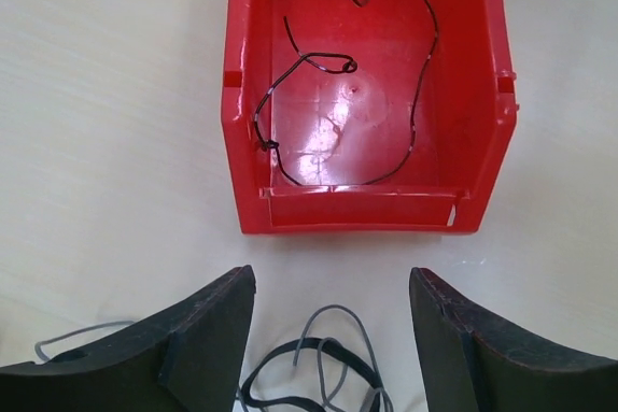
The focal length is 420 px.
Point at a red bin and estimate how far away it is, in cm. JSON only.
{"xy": [338, 126], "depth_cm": 24.7}
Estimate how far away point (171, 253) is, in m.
0.230
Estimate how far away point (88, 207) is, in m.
0.230
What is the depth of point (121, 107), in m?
0.239
